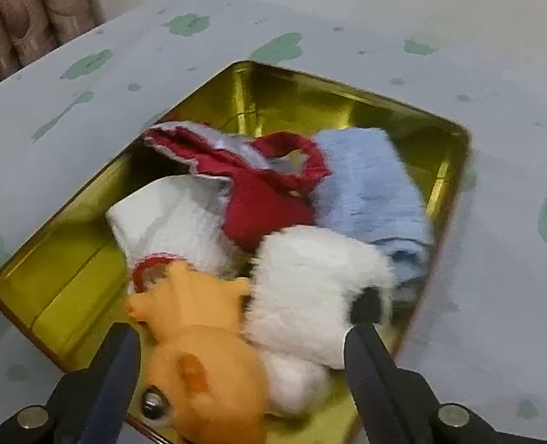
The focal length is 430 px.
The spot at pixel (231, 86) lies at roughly 0.305 m from the camera.
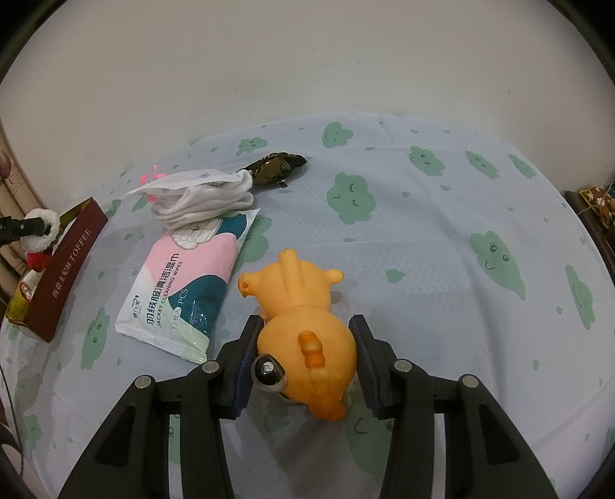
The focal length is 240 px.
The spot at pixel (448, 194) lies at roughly 0.203 m from the camera.
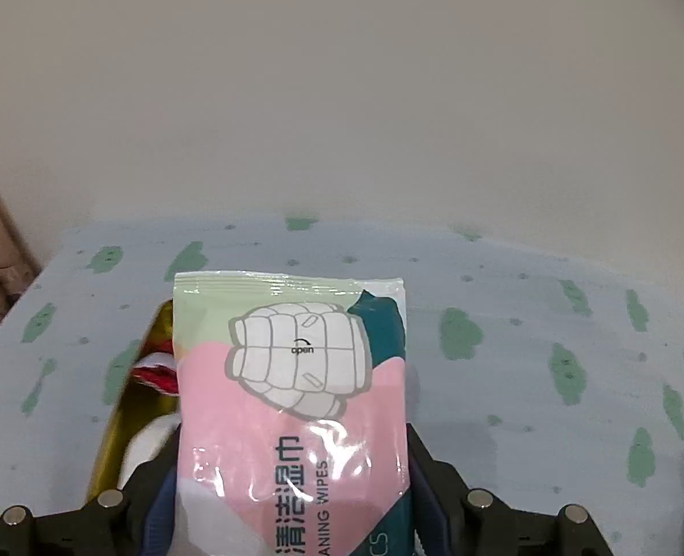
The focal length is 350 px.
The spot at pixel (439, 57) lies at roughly 0.296 m from the camera.
